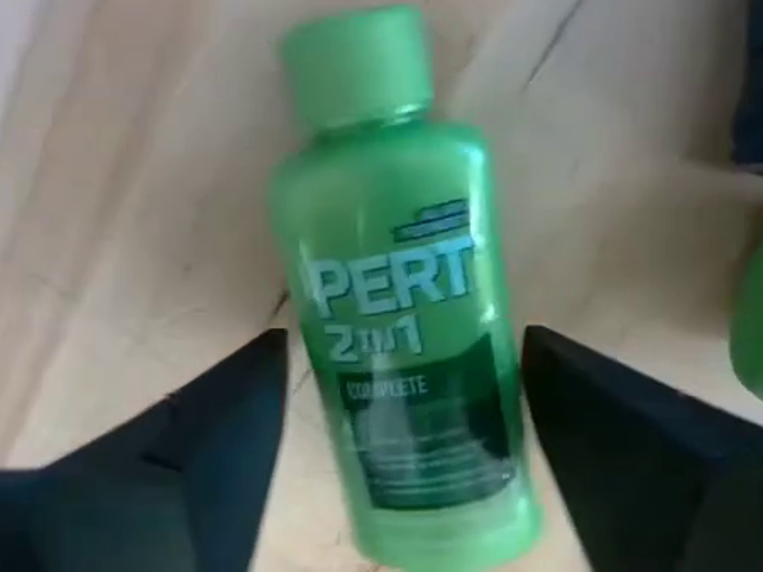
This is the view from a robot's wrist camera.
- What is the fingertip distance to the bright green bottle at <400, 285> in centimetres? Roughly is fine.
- Roughly 3 centimetres
